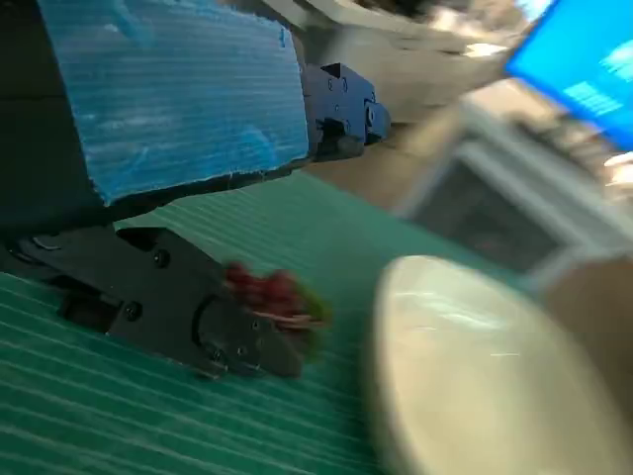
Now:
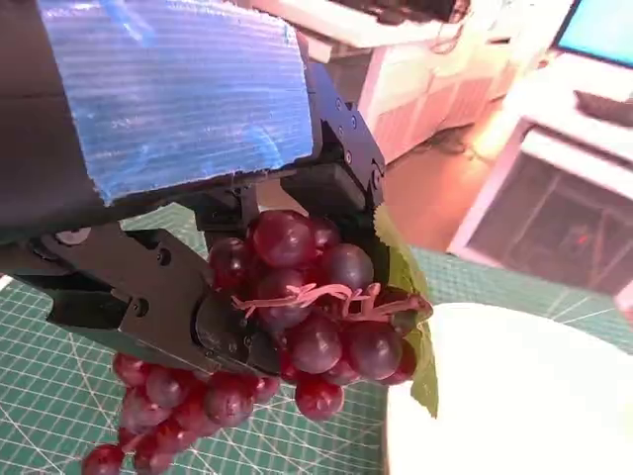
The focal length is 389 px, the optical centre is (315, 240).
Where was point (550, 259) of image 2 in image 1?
hidden
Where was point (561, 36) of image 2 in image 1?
[511, 60]
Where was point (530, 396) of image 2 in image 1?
[463, 344]
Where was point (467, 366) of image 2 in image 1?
[420, 314]
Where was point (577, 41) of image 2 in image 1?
[521, 69]
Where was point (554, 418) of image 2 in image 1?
[478, 362]
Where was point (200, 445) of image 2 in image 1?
hidden
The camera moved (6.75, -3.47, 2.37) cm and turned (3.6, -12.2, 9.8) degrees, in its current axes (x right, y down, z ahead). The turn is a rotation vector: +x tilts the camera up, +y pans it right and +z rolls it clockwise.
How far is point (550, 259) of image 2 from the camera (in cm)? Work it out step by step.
Same point in image 1: hidden, so can't triangulate
Depth by eye: about 133.2 cm
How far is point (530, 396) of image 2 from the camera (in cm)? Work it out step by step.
Same point in image 1: (463, 344)
Lens distortion: small
Without the rotation = (463, 344) rotated by (-3.6, 12.2, -9.8) degrees = (593, 347)
Parallax in x = 593 - 530 = 63 px
Pixels from centre = 593 - 315 = 278 px
Depth = (focal length * move right - pixels from centre * move ahead) / parallax = (389 * 6.75 - 278 * 2.37) / 63 = (2625.75 - 658.86) / 63 = 1966.89 / 63 = 31.2 cm
